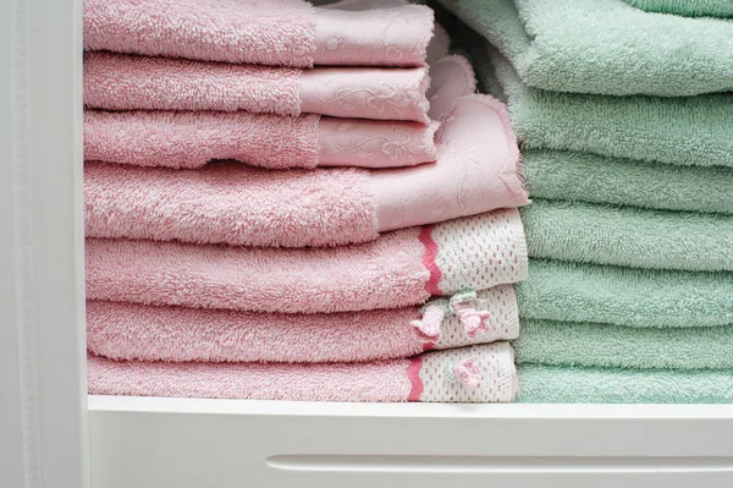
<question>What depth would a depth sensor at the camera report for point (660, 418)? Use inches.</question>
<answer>28.0</answer>
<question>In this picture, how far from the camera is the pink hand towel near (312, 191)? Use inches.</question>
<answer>27.6</answer>
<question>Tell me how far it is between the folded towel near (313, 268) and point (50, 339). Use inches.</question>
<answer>6.8</answer>
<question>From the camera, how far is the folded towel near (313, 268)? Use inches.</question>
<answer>28.1</answer>
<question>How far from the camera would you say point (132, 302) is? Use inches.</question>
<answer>28.4</answer>
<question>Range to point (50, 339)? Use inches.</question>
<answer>25.4</answer>
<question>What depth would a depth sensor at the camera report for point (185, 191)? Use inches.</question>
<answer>27.5</answer>
